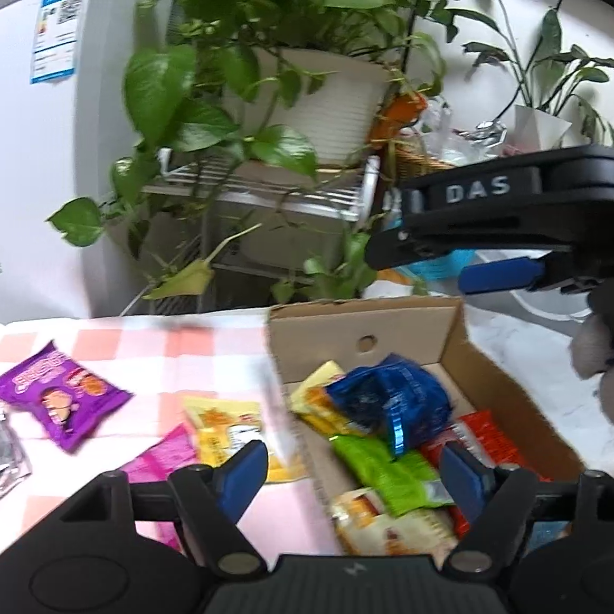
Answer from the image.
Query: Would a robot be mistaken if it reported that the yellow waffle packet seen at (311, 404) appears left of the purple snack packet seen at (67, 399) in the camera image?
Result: yes
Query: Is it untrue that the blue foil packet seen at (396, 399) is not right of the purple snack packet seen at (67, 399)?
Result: yes
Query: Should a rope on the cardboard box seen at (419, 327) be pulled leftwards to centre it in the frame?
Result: yes
